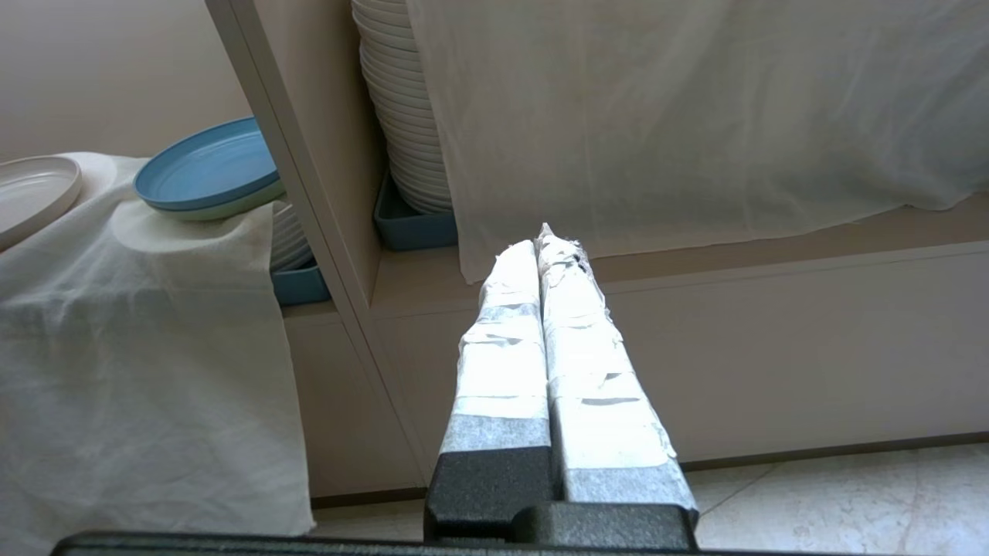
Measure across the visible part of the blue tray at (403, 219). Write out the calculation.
Actual size ≈ 8.6 cm
Endpoints: (376, 203), (445, 246)
Size in the image = √((445 - 376)² + (246 - 203)²) = 81 px
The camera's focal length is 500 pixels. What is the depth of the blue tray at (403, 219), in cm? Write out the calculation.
Distance from the camera = focal length · actual size / size in the image = 500 · 8.6 / 81 = 53.1 cm
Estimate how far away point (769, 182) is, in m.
0.48
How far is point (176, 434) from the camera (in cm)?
50.6
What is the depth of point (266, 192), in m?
0.48
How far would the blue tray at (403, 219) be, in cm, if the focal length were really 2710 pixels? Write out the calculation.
Distance from the camera = focal length · actual size / size in the image = 2710 · 8.6 / 81 = 287.7 cm
